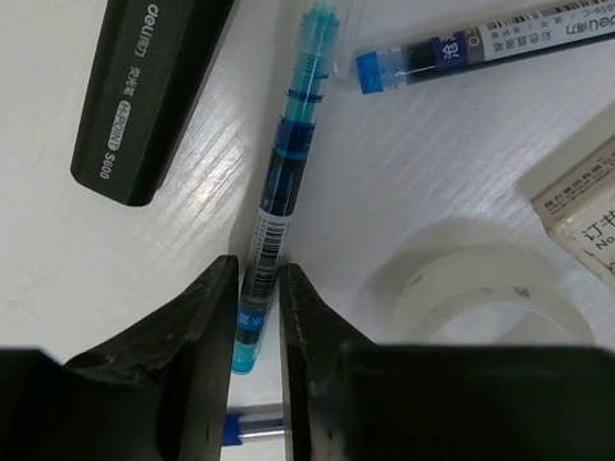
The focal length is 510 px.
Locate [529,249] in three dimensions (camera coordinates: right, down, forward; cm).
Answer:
(6.0, 0.5, 14.1)

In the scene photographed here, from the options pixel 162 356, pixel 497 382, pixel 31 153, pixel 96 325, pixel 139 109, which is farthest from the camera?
pixel 96 325

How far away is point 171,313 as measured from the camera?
0.097m

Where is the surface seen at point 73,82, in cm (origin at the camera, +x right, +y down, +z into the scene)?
(-6.3, -4.0, 13.0)

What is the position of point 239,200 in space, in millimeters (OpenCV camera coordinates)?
(-19, -8, 142)

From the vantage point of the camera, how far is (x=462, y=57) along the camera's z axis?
0.114m

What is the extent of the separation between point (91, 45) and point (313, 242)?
8.0cm

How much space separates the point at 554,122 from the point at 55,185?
0.137 m

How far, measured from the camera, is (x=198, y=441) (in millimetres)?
84

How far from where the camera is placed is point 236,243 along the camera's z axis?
149 mm

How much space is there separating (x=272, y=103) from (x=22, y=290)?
4.23 inches

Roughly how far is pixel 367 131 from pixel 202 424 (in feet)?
0.263

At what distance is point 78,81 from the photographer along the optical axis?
129 mm

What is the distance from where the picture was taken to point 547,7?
114 millimetres

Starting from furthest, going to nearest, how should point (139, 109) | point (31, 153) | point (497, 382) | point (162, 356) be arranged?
point (31, 153) > point (139, 109) > point (162, 356) > point (497, 382)

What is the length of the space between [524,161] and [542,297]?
0.035 metres

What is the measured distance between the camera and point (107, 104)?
119 mm

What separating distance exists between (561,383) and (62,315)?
6.58 inches

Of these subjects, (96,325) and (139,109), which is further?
(96,325)

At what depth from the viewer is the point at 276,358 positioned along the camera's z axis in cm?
16.8

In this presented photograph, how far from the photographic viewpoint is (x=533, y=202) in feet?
0.442

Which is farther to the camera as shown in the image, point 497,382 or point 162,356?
point 162,356

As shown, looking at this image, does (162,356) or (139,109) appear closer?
(162,356)
